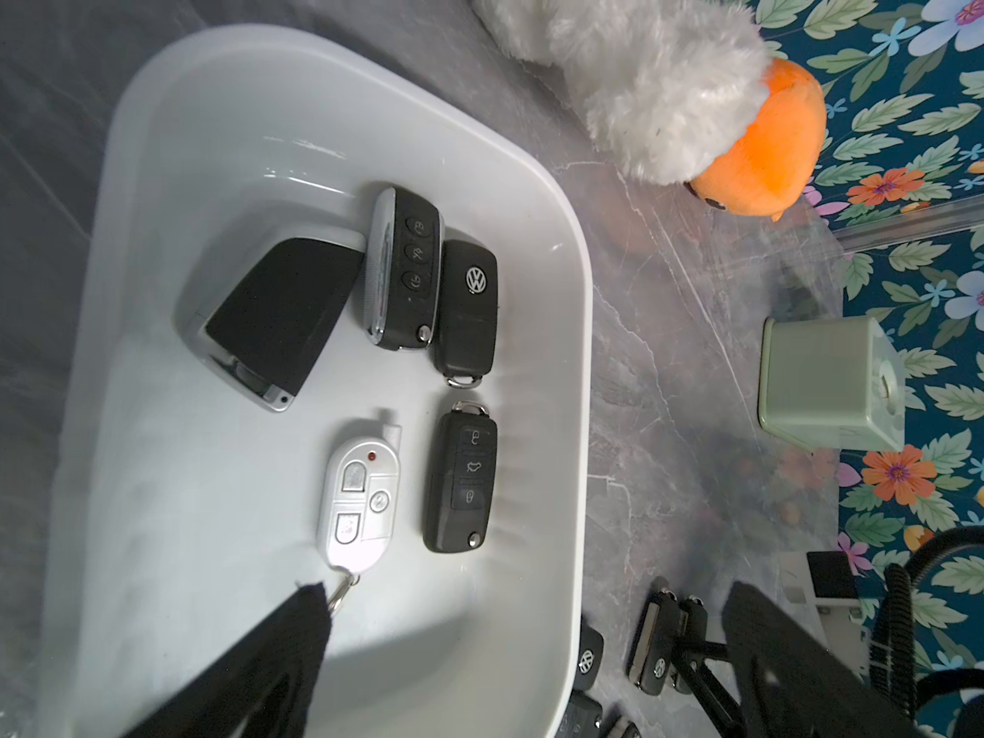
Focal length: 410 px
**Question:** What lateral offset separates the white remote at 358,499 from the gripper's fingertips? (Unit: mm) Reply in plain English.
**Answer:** I need to move sideways to line up with the white remote at 358,499, and the move is 75mm left.

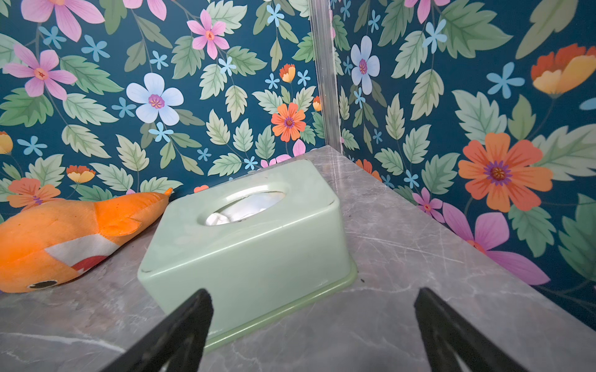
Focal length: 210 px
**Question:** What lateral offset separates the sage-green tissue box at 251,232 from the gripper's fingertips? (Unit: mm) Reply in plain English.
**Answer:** I need to move sideways to line up with the sage-green tissue box at 251,232, and the move is 46mm left.

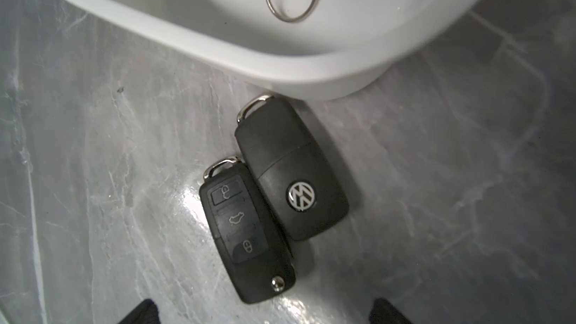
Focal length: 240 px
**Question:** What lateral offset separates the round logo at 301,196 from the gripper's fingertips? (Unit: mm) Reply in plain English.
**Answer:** I need to move sideways to line up with the round logo at 301,196, and the move is 21mm right.

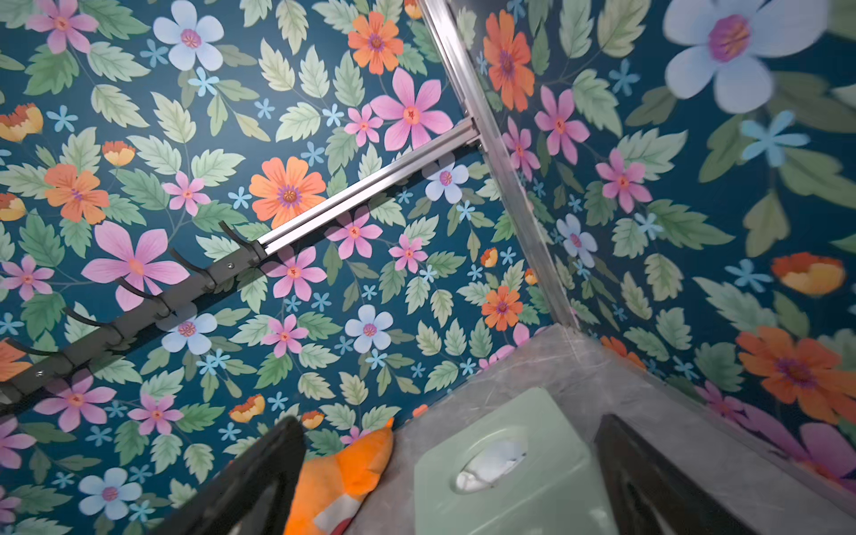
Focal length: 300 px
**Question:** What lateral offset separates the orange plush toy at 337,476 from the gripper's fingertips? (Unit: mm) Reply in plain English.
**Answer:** I need to move sideways to line up with the orange plush toy at 337,476, and the move is 145mm left.

